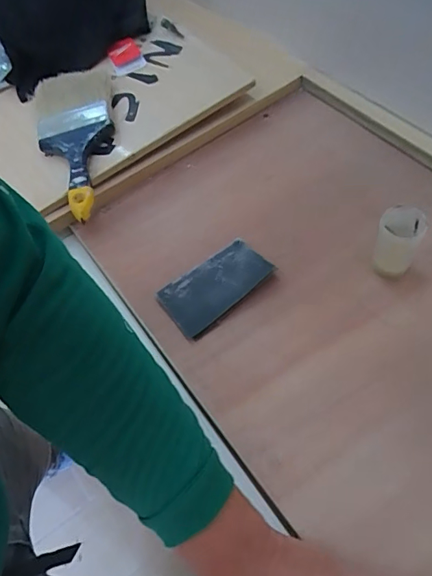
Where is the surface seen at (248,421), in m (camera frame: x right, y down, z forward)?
(0.028, 0.117, 0.394)

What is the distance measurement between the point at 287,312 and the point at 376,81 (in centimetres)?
40.1

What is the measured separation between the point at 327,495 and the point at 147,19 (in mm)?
727

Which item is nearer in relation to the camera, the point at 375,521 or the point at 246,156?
the point at 375,521

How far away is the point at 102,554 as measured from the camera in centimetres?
103.9

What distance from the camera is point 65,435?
296 mm

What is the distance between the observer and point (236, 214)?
0.520 meters

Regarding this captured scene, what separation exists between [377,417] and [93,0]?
82.2 cm

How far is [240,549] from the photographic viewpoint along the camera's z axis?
300 millimetres

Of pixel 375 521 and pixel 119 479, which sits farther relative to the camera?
pixel 375 521

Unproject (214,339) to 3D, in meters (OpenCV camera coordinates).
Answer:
(-0.002, 0.051, 0.443)

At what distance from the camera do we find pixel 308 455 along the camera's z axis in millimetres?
375

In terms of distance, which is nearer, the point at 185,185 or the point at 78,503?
the point at 185,185

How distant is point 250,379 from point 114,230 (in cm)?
24.5

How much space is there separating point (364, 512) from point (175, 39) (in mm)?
679

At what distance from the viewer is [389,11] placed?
43.8 centimetres

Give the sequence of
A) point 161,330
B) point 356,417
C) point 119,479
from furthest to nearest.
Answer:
point 161,330 > point 356,417 > point 119,479

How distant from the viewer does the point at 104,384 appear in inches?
11.17

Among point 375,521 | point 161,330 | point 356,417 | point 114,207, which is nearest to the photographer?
point 375,521

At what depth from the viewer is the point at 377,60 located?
0.569 metres

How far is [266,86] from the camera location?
0.610m

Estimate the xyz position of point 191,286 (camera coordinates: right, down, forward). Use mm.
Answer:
(-26, -2, 470)

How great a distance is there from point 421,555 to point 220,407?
0.186 meters
